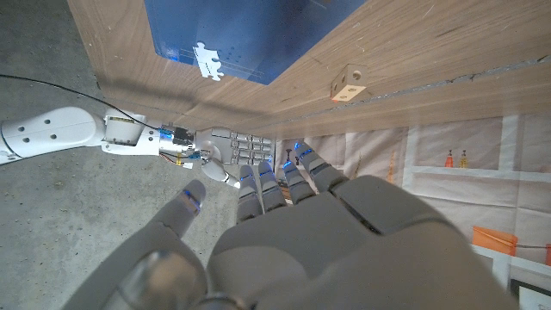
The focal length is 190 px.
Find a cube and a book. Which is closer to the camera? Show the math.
Cube: at (349, 84), depth ≈ 27.8 cm
Book: at (250, 31), depth ≈ 19.9 cm
Depths: 19.9 < 27.8
Answer: book
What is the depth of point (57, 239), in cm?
68.1
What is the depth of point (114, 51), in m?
0.304
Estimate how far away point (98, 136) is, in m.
0.378
